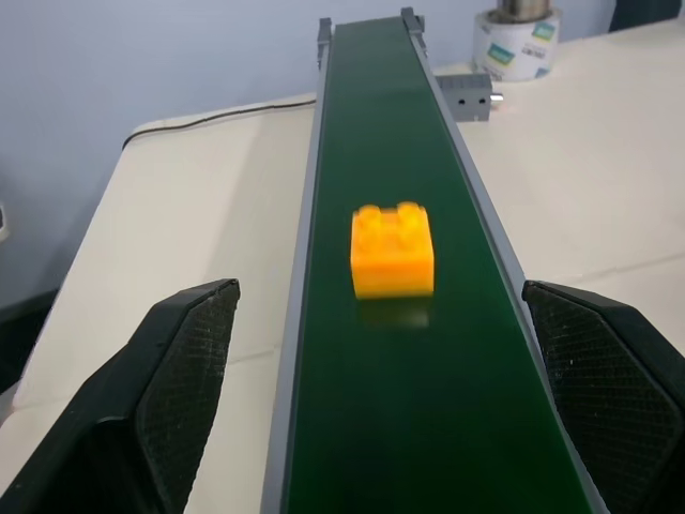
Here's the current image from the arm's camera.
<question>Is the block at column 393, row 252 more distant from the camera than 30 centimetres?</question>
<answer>Nope.</answer>
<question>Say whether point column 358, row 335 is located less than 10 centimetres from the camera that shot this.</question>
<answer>Nope.</answer>
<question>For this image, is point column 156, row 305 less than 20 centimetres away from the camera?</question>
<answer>Yep.</answer>
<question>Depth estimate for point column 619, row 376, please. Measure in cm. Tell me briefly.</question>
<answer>Depth: 6.8 centimetres.</answer>
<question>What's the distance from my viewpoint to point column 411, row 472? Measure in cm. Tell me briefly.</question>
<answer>Looks like 10.1 centimetres.</answer>
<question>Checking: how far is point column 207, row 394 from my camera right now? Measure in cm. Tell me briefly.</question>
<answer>I'd estimate 8.2 centimetres.</answer>
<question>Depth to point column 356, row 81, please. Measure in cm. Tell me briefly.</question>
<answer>I'd estimate 33.5 centimetres.</answer>
